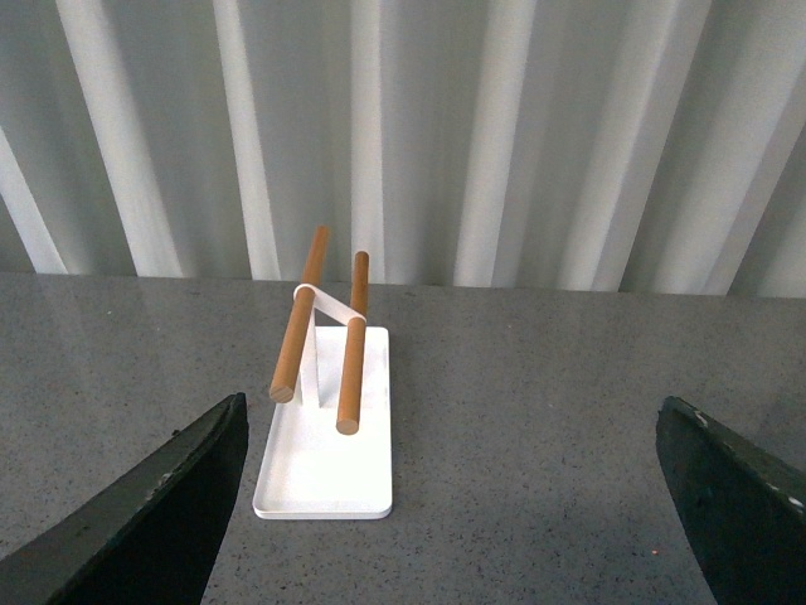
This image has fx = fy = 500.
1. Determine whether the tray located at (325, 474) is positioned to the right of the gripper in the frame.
no
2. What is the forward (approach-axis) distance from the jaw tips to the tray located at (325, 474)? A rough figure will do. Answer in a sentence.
Depth-wise, along the approach, the tray located at (325, 474) lies in front of the fingers by 22 cm.
